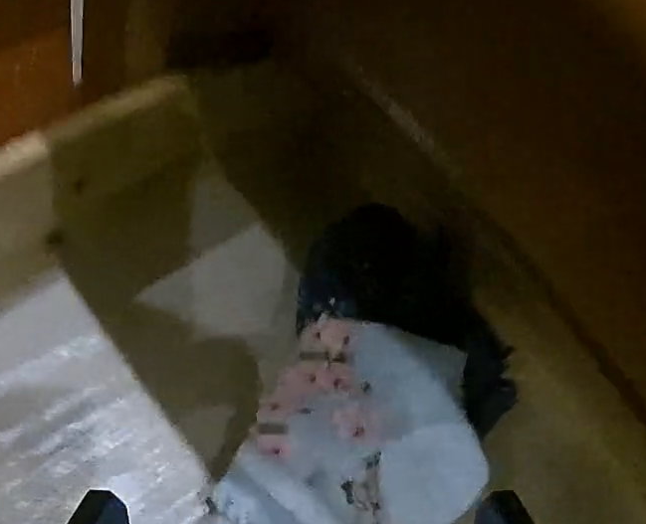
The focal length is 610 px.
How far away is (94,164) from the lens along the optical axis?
0.661 ft

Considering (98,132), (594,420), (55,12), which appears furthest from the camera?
(55,12)

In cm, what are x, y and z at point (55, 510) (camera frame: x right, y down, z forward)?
(-9.4, 8.5, 18.8)

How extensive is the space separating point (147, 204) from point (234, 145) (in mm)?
45

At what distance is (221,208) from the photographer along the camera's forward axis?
26.8 centimetres

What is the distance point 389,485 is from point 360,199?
0.484 feet

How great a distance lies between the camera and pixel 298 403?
7.83 inches

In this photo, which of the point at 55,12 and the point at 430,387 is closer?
the point at 430,387

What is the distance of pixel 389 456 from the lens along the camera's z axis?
0.187 metres

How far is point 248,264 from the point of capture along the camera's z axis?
0.259 metres

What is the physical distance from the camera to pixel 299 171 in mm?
291

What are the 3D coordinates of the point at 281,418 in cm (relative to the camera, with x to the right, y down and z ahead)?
(-1.4, 5.2, 19.9)

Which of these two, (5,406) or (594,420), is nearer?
(5,406)

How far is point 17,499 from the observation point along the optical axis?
0.185 metres

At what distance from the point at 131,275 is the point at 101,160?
0.056 metres

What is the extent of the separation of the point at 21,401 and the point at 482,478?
0.552ft

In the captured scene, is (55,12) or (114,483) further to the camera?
(55,12)

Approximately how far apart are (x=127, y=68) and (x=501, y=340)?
0.623ft

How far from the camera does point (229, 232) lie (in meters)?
0.264

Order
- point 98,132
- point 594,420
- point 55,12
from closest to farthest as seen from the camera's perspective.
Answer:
point 98,132 < point 594,420 < point 55,12

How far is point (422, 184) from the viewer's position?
0.873ft

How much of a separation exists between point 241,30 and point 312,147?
91 mm

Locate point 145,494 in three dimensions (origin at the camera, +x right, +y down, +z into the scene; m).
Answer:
(-0.063, 0.082, 0.201)
